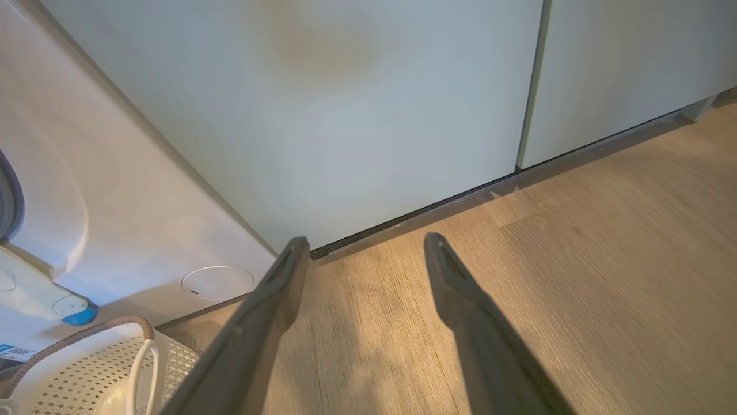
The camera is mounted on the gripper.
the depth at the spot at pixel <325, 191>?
38.1 cm

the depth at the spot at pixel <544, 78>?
33.7 cm

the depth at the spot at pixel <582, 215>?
47.7 cm

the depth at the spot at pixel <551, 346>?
37.5 cm

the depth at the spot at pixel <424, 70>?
29.2 cm

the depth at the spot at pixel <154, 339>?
37.0 cm

